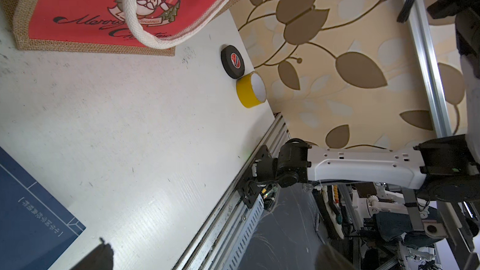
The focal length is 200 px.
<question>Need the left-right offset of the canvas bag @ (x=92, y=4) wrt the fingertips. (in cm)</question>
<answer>14.1 cm to the left, roughly.</answer>
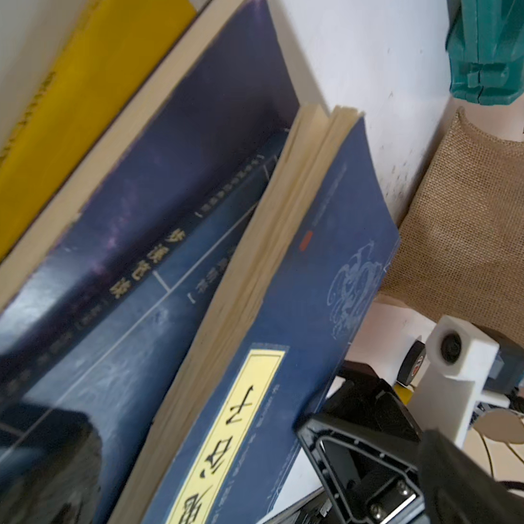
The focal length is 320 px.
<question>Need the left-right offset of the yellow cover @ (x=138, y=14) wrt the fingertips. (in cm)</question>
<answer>3.3 cm to the left, roughly.</answer>
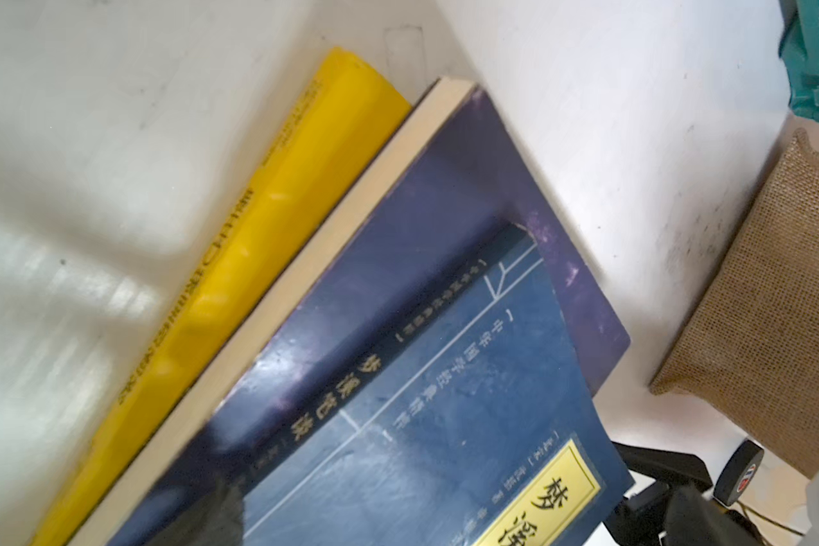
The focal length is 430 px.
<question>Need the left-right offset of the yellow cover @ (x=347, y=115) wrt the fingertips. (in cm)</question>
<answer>2.6 cm to the left, roughly.</answer>
